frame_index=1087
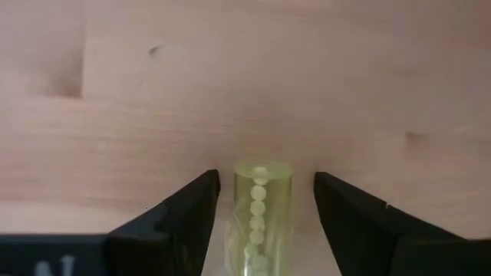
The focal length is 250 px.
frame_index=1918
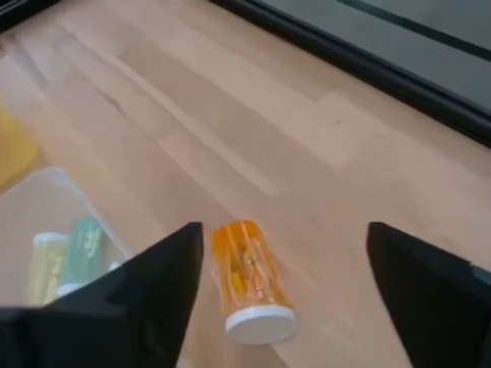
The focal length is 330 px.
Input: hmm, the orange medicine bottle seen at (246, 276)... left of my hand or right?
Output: left
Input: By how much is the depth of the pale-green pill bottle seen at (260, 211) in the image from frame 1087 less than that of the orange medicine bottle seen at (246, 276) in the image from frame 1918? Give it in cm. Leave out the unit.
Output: 10.8
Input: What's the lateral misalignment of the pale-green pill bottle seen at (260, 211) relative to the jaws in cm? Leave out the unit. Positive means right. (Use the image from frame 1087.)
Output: -0.4
